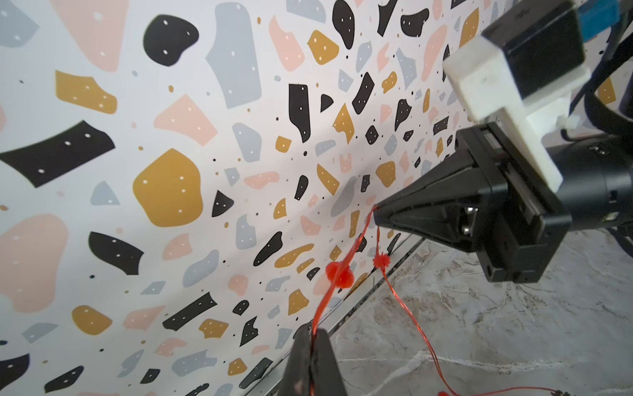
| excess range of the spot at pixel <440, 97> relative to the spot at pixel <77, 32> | 31.0 centimeters |
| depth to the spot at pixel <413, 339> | 37.8 centimeters |
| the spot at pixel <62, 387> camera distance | 19.7 centimeters |
